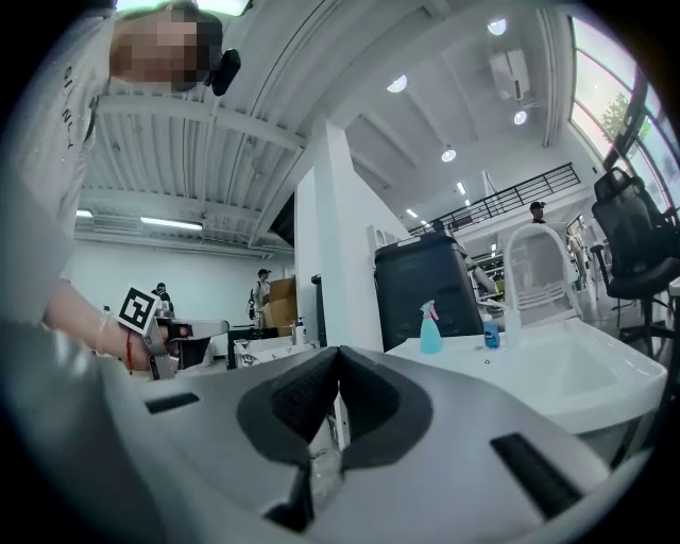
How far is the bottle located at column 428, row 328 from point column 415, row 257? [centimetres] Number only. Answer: 43.9
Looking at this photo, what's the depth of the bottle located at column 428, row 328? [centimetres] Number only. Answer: 54.5
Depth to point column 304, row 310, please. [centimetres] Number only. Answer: 157.3
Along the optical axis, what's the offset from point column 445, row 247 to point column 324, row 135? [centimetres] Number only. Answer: 32.5
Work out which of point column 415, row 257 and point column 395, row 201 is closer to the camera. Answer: point column 415, row 257
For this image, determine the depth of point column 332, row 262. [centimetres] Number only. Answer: 89.1
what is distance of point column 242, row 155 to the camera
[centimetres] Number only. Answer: 161.8
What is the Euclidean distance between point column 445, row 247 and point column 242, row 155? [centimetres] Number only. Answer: 240.9
